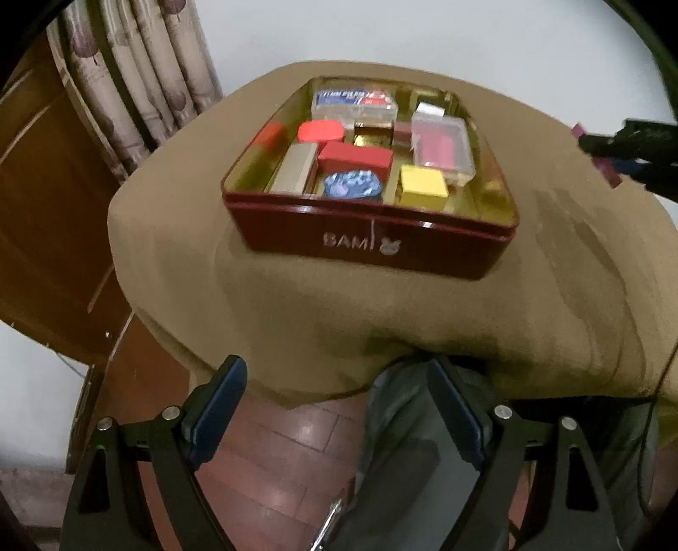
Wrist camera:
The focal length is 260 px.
Find a brown tablecloth. Give the pixel, then the depth in millimetres. -> (339, 305), 163 mm
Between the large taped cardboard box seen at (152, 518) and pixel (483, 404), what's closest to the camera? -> I can't find the large taped cardboard box in this picture.
